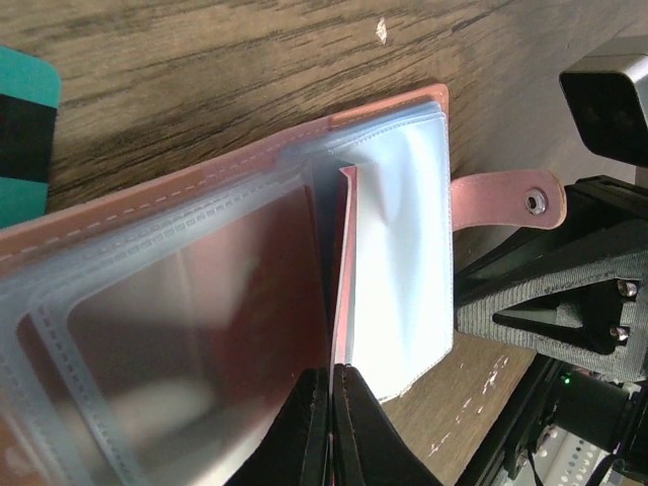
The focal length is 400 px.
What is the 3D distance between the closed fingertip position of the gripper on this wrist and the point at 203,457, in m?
0.036

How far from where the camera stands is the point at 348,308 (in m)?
0.121

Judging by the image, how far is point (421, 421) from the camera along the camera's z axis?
21.3 centimetres

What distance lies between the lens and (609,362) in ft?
0.535

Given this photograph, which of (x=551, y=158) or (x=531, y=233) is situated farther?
(x=551, y=158)

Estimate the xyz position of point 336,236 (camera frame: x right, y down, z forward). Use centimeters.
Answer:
(0.2, -0.3, 11.0)

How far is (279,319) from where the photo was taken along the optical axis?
0.106m

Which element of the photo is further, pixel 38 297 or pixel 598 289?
pixel 598 289

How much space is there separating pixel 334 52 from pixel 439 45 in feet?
0.169

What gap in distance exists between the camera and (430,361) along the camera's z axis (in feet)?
0.521

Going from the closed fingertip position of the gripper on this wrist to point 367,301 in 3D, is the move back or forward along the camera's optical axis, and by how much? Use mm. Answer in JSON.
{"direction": "forward", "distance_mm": 32}

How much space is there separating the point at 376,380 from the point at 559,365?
1.187ft

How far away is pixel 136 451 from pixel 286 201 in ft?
0.210

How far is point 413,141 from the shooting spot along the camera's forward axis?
0.406 ft

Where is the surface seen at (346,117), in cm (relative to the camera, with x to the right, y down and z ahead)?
(0.5, -3.6, 11.2)

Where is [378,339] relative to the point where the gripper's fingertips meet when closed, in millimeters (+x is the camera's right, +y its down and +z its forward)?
(17, -3, 41)

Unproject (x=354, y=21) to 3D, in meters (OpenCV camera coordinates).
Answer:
(0.007, -0.060, 0.105)

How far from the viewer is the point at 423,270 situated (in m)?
0.144

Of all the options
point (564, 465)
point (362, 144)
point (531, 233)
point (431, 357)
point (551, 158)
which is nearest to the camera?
point (362, 144)

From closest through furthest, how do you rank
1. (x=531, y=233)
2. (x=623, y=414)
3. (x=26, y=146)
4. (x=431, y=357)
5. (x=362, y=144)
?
(x=26, y=146)
(x=362, y=144)
(x=431, y=357)
(x=531, y=233)
(x=623, y=414)

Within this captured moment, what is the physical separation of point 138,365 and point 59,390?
1.4cm

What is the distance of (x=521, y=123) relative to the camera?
200 mm

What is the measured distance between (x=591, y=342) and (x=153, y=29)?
0.631 ft

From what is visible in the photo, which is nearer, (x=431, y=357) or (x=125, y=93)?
(x=125, y=93)

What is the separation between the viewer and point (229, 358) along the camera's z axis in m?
0.097

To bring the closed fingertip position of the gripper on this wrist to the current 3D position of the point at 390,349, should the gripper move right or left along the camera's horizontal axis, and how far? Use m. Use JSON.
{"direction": "right", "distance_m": 0.022}

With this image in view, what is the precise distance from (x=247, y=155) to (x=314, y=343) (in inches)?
2.27
